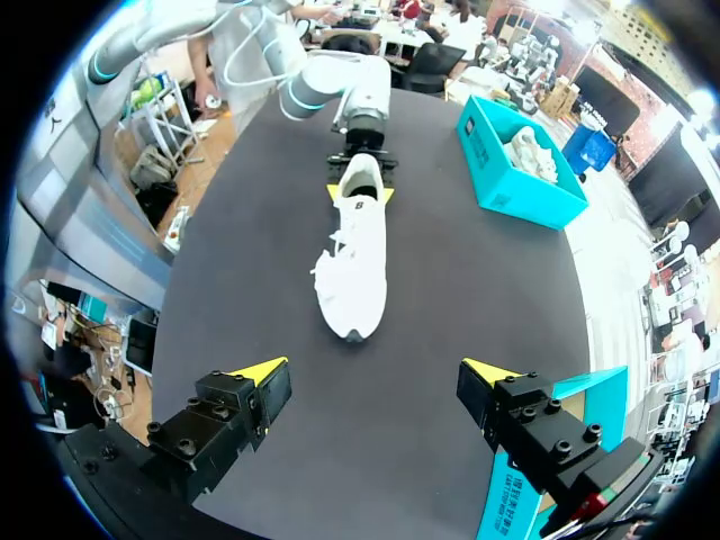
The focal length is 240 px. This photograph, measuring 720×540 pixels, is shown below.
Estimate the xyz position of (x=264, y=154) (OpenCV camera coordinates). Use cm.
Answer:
(-27.3, -30.1, 48.2)

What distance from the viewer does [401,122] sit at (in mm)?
598

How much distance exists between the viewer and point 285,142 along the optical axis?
50.6 centimetres

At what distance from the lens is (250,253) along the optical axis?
0.384m

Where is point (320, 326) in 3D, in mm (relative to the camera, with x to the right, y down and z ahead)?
(-87, 78, 356)

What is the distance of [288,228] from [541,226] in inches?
24.68

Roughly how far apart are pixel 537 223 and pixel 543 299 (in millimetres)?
219

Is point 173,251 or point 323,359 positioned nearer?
point 323,359

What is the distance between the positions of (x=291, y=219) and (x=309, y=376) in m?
0.282

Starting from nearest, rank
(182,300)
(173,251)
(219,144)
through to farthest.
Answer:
(182,300)
(173,251)
(219,144)

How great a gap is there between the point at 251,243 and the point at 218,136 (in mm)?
2053

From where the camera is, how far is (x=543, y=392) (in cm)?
6.2

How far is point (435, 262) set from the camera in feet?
1.405

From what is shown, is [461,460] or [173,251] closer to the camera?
[461,460]

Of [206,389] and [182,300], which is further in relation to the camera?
[182,300]

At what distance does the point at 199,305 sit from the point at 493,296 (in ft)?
1.795

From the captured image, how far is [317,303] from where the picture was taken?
1.215 ft

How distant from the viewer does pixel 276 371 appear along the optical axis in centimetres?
9.7

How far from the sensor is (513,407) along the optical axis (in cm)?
6.3

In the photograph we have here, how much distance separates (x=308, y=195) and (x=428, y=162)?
30.6cm

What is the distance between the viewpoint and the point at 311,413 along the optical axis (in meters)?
0.304

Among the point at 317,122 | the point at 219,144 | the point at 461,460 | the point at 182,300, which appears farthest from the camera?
the point at 219,144

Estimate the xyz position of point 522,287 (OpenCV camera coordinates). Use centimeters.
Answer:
(31.4, 2.3, 43.8)
